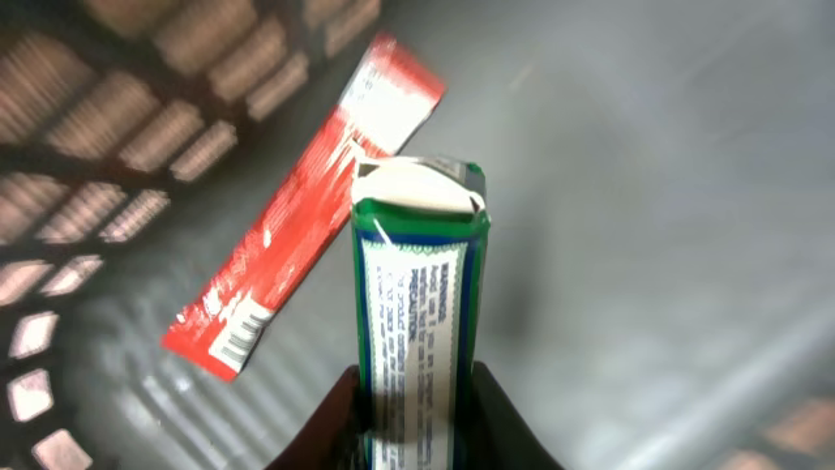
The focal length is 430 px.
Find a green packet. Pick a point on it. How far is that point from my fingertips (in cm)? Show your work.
Where the fingertips would meet: at (414, 386), depth ~ 9.5 cm
Green packet: at (419, 214), depth ~ 6.4 cm
Forward = object depth - fingertip depth = 6.4 - 9.5 = -3.1 cm
Right of the fingertips ~ 0.1 cm
Down from the fingertips ~ -3.7 cm
Distance = sqrt(forward**2 + right**2 + down**2) = sqrt((-3.1)**2 + 0.1**2 + (-3.7)**2) = 4.8 cm
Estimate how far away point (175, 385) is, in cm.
19.1
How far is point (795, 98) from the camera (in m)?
0.184
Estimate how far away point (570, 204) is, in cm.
18.6
